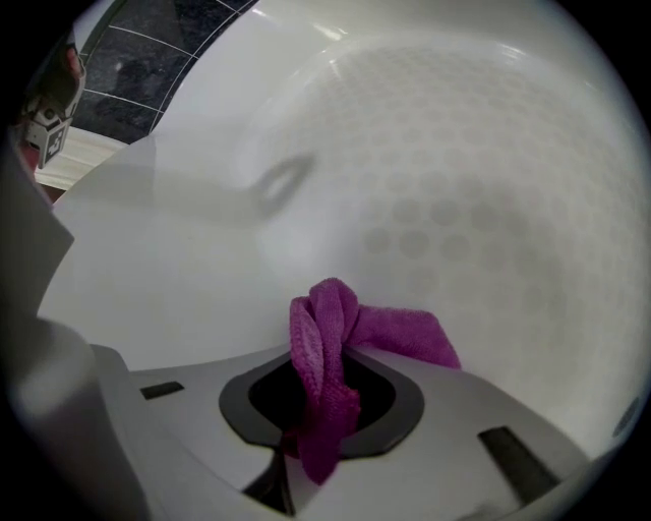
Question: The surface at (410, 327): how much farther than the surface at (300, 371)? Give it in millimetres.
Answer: 28 mm

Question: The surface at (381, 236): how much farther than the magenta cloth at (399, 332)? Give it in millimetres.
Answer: 24 mm

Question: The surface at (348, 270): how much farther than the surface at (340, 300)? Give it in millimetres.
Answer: 31 mm

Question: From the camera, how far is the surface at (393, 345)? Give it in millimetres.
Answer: 100 mm

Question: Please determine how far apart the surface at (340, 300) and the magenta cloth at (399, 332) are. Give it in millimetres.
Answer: 51 mm

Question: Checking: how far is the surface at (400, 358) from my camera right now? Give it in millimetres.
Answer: 75 mm

